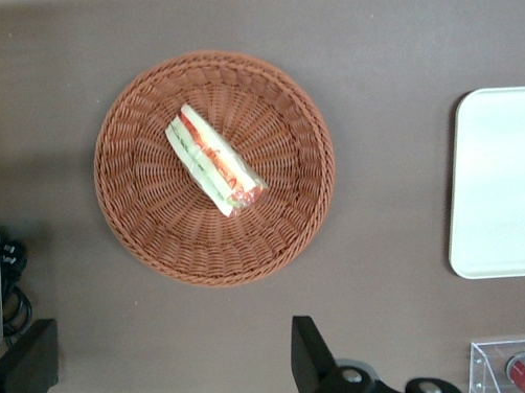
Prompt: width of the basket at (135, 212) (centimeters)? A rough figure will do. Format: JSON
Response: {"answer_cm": 29}

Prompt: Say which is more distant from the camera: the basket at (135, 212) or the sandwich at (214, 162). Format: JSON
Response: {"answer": "basket"}

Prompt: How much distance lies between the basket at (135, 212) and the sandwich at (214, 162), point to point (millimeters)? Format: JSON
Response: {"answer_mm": 154}

